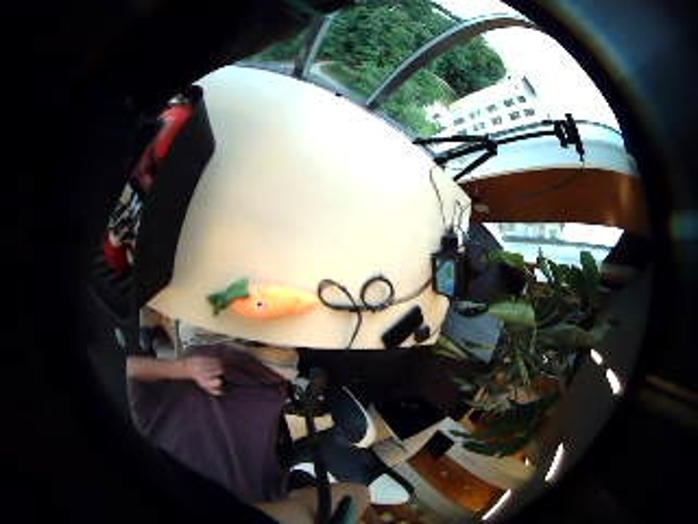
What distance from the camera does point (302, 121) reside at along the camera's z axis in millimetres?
282

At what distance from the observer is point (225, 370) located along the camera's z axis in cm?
33.6

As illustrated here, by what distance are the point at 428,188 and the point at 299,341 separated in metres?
0.528

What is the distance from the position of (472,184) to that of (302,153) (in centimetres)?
120.8

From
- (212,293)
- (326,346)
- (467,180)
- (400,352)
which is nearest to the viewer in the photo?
(212,293)

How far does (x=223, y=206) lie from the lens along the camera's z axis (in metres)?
0.245

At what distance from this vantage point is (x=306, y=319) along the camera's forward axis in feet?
1.089

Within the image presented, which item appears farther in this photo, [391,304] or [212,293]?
[391,304]

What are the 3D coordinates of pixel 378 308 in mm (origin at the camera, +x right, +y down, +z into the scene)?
(58, 136, 383)

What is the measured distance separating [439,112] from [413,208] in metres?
0.717

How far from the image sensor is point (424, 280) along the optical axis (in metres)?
0.473

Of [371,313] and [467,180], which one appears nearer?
[371,313]

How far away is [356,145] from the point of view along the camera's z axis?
337mm

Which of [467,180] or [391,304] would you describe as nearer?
[391,304]

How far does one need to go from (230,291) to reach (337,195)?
0.272 meters

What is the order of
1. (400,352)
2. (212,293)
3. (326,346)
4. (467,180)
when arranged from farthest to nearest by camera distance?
(400,352) → (467,180) → (326,346) → (212,293)

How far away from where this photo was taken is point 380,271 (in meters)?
0.400

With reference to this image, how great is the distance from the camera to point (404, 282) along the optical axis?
1.438 ft

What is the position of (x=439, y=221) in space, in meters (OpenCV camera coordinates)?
(0.267, -0.097, 0.475)

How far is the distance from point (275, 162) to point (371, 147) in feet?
0.735

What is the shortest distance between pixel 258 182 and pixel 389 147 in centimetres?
32.1

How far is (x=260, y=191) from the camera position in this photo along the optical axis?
27.1cm

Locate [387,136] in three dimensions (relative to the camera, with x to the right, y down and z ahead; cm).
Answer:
(8.6, -30.2, 36.7)
